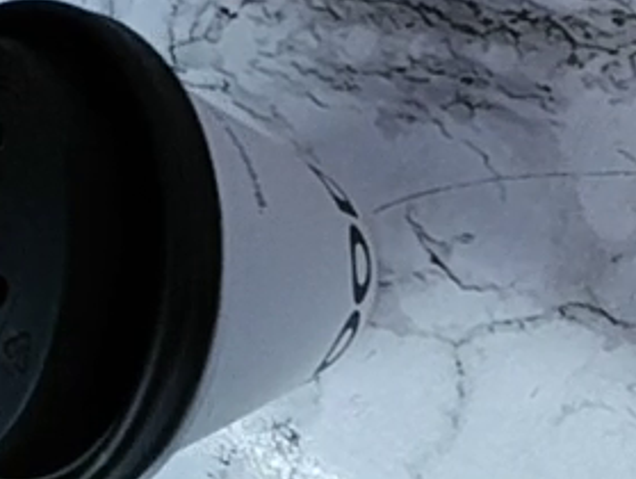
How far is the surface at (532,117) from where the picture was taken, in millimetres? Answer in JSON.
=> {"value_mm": 203}
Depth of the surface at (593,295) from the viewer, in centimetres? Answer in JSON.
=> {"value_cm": 19.4}
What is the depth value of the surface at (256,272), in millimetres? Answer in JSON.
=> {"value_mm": 126}
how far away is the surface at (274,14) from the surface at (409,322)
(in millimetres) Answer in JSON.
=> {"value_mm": 101}
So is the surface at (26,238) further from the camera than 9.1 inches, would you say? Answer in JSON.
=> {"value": false}
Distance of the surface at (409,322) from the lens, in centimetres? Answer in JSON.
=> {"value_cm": 21.3}
